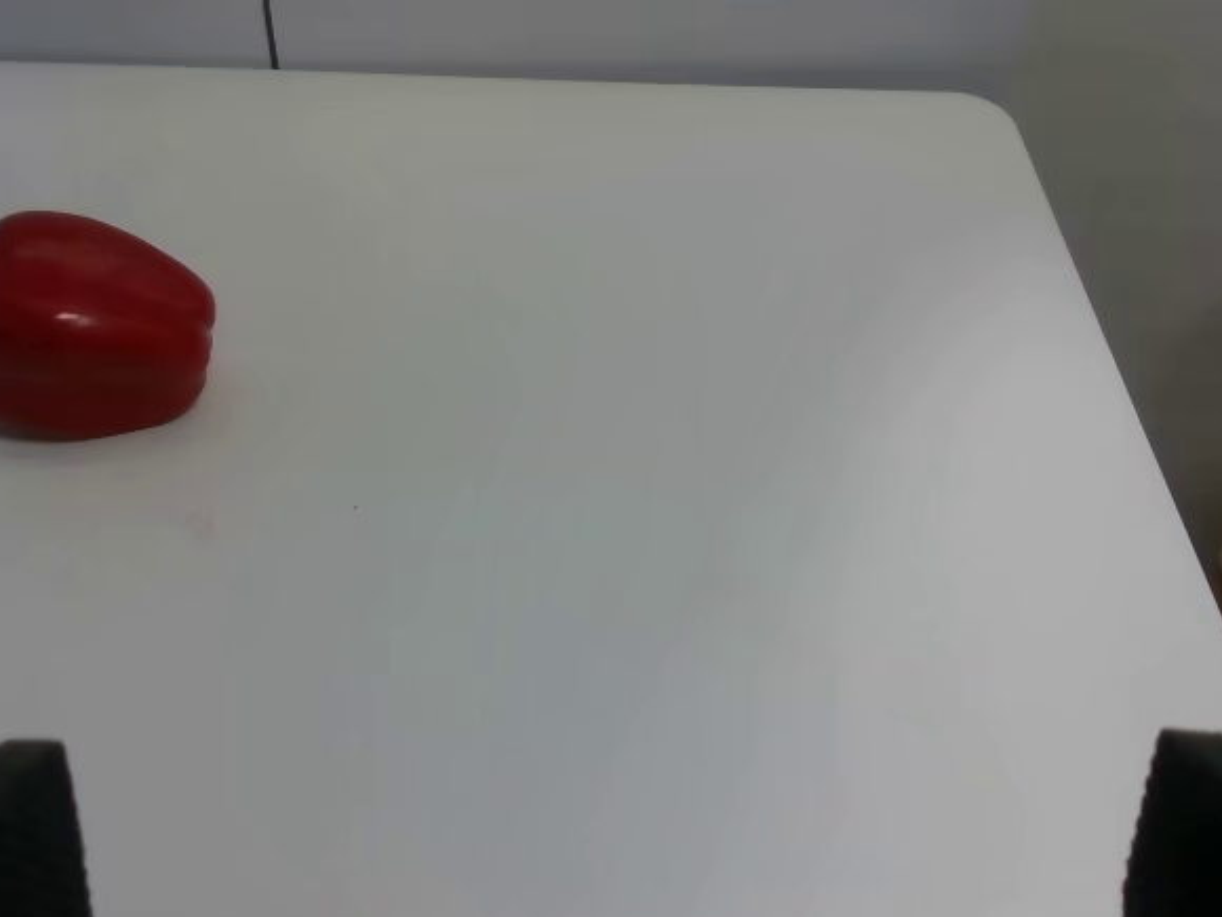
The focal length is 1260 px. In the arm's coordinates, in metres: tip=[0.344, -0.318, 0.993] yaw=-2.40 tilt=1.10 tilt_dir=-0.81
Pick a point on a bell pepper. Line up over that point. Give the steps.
Bell pepper: at (87, 338)
Spot straight below the gripper: below the image
Offset right in the image: about -0.188 m
Offset up in the image: about 0.290 m
Image right, in the arm's axes = (cos(yaw), sin(yaw)) = (cos(-2.40), sin(-2.40)) = (-0.737, -0.675)
Image up, in the arm's axes = (-sin(yaw), cos(yaw)) = (0.675, -0.737)
Move = offset right * image right + offset up * image up = -0.188 * (-0.737, -0.675) + 0.290 * (0.675, -0.737) = (0.334, -0.087) m
New position = tip + move = (0.344, -0.318) + (0.334, -0.087) = (0.678, -0.405) m
Distance to move = sqrt(0.334^2 + (-0.087)^2) = 0.345 m
Lined up before the move (within 0.02 m)? 0.345 >= 0.02, so no
